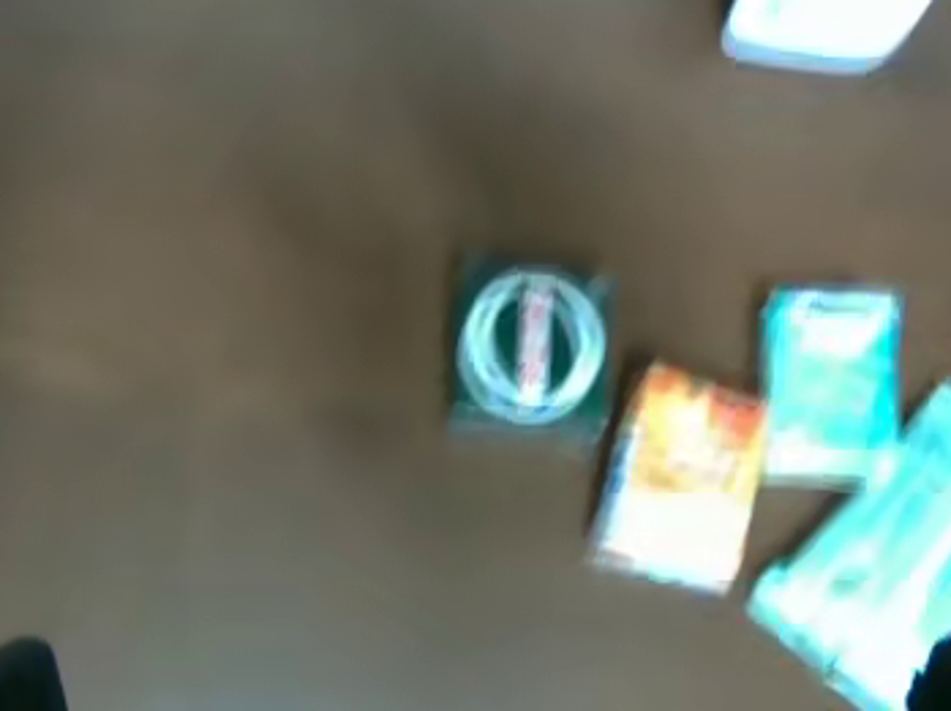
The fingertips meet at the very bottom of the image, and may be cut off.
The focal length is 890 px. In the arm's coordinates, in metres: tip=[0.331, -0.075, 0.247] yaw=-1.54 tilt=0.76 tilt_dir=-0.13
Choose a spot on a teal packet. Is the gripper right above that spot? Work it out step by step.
Teal packet: pixel (835, 328)
Where the gripper would land: (368, 654)
Gap right in the image ~ 0.181 m
Gap up in the image ~ 0.129 m
Image right, in the arm's axes = (cos(yaw), sin(yaw)) = (cos(-1.54), sin(-1.54)) = (0.031, -1.000)
Image up, in the arm's axes = (-sin(yaw), cos(yaw)) = (1.000, 0.031)
Move = gap right * image right + gap up * image up = 0.181 * (0.031, -1.000) + 0.129 * (1.000, 0.031) = (0.135, -0.177) m
New position = tip + move = (0.331, -0.075) + (0.135, -0.177) = (0.466, -0.252) m
Distance to move = sqrt(0.135**2 + (-0.177)**2) = 0.223 m
Lined up (within 0.02 m)? 0.223 >= 0.02, so no
